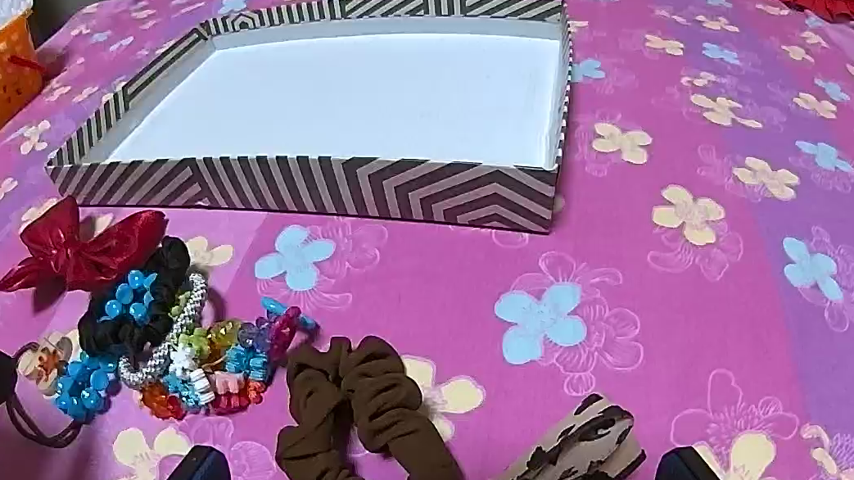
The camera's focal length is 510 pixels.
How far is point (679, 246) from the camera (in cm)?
21.2
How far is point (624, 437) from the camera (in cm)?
12.0
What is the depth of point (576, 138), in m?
0.27
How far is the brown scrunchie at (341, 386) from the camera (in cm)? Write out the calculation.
Actual size ~ 4.8 cm
Edges: (285, 472), (420, 403)
Apparent size = sqrt((420 - 285)**2 + (472 - 403)**2) = 152 px
Distance = focal length * actual size / apparent size = 510 * 4.8 / 152 = 16.1 cm
